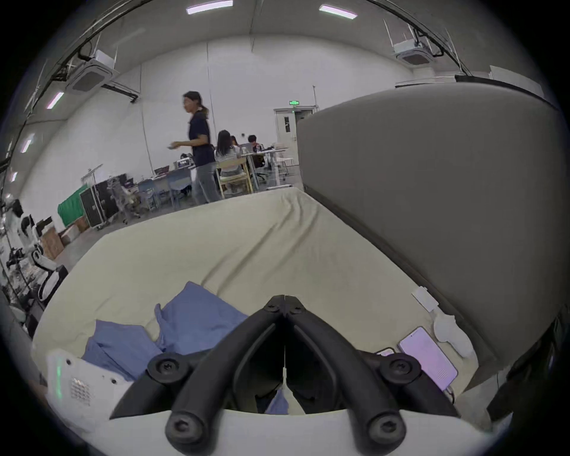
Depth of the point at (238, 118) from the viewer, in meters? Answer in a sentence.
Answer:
Relative to the camera, the point at (238, 118) sits at a depth of 4.345m.
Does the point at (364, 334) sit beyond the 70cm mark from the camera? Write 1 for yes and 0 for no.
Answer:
0
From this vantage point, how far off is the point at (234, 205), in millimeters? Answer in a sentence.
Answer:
From where the picture was taken, the point at (234, 205) is about 1133mm away.
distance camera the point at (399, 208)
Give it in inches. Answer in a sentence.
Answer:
Relative to the camera, the point at (399, 208) sits at a depth of 17.4in.
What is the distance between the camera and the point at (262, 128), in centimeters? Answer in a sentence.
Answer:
Relative to the camera, the point at (262, 128) sits at a depth of 459.3cm.
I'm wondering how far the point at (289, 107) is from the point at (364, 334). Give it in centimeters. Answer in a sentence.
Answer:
The Euclidean distance from the point at (364, 334) to the point at (289, 107) measures 569.8cm.
